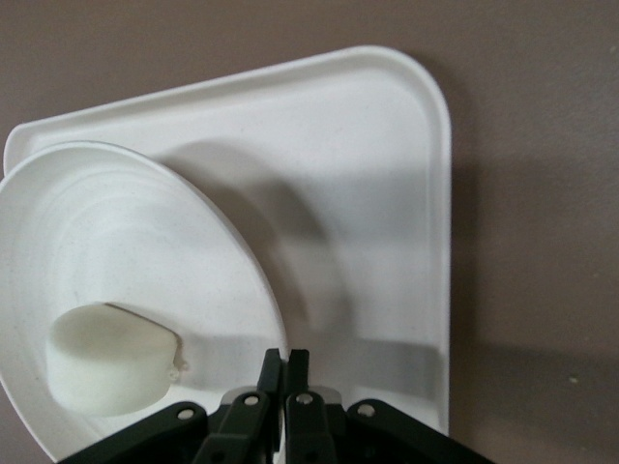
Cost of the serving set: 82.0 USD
Prompt: What's the depth to the plate at (126,251), in inches?
Response: 7.6 inches.

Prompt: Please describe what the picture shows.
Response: The picture shows a rounded white object on a round white plate, which overlaps a white rectangular tray on a brown surface, with a black gripper at the bottom edge.

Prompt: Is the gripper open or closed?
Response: The gripper is closed.

Prompt: Could you estimate how far the tray at (367,193) is from the camera, in inches?
Response: 6.1 inches.

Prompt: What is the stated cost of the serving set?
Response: 82.0 USD

Prompt: Along the viewing direction, how far away is the bun at (111,373), in inches?
Response: 6.6 inches.

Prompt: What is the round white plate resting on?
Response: A white rectangular tray

